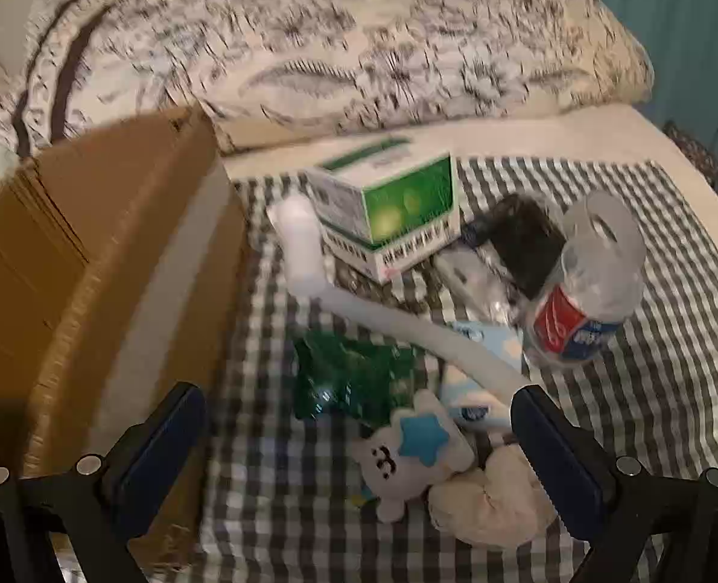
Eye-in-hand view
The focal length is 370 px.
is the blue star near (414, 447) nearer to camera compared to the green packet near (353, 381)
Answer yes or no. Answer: Yes
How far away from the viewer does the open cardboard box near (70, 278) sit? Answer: Around 31 cm
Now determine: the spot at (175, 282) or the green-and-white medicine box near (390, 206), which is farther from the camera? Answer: The green-and-white medicine box near (390, 206)
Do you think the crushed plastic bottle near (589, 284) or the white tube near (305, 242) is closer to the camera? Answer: The crushed plastic bottle
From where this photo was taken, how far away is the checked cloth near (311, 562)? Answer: Around 17 cm
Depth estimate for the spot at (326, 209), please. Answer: Around 28 cm
